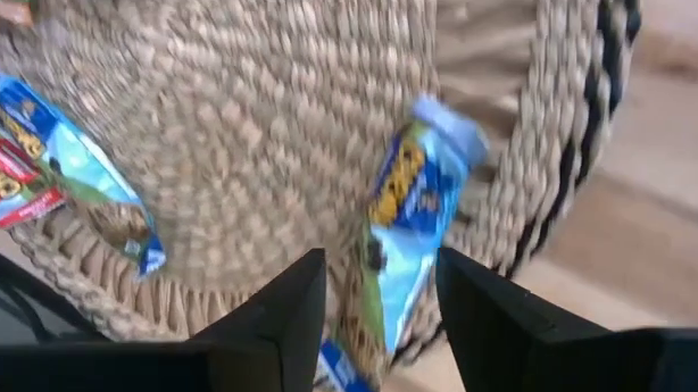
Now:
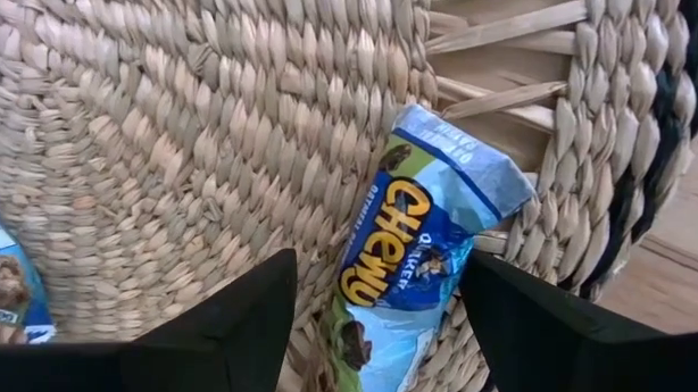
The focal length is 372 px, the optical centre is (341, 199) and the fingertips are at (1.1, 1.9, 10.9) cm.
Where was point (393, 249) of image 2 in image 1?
[400, 188]
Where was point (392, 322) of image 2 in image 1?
[402, 242]
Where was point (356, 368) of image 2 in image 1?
[376, 272]
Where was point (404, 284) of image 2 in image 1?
[409, 214]
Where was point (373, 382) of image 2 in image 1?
[389, 286]
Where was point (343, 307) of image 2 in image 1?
[369, 231]
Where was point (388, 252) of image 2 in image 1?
[397, 191]
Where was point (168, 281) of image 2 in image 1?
[245, 226]
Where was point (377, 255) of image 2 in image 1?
[391, 193]
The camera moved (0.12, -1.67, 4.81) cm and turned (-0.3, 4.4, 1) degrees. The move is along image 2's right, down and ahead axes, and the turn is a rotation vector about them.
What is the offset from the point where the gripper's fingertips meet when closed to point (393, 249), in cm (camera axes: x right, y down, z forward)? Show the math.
Same point in image 1: (400, 188)
Lens distortion: small
Without the rotation = (400, 188) rotated by (0.3, -4.4, -1) degrees = (371, 185)
Disparity in y = 185 − 249 = -64 px
Pixels from centre = 185 − 199 = -14 px
Depth = (focal length × move down − pixels from centre × move ahead) / disparity = (372 × (-1.67) − (-14) × 4.81) / (-64) = (-621.24 − (-67.34)) / (-64) = -553.9 / (-64) = 8.7 cm
Right of the camera = (x − centre x) × depth / focal length = (393 − 341) × 8.7 / 372 = 1.2 cm
Down from the camera = (y − centre y) × depth / focal length = (249 − 199) × 8.7 / 372 = 1.2 cm
Offset = (right, down, depth) − fingertips = (1.2, 1.2, 8.7) − (1.1, 1.9, 10.9) = (0.1, -0.7, -2.2) cm
Would closing now pinch that exact spot? maybe
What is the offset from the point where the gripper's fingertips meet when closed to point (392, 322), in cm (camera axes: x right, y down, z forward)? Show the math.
Same point in image 1: (402, 242)
Lens distortion: small
Without the rotation = (402, 242) rotated by (0.3, -4.4, -1) degrees = (374, 239)
Disparity in y = 239 − 322 = -83 px
Pixels from centre = 239 − 199 = 40 px
Depth = (focal length × move down − pixels from centre × move ahead) / disparity = (372 × (-1.67) − 40 × 4.81) / (-83) = (-621.24 − 192.4) / (-83) = -813.64 / (-83) = 9.8 cm
Right of the camera = (x − centre x) × depth / focal length = (392 − 341) × 9.8 / 372 = 1.3 cm
Down from the camera = (y − centre y) × depth / focal length = (322 − 199) × 9.8 / 372 = 3.2 cm
Offset = (right, down, depth) − fingertips = (1.3, 3.2, 9.8) − (1.1, 1.9, 10.9) = (0.2, 1.3, -1.1) cm
Would closing now pinch that exact spot? yes
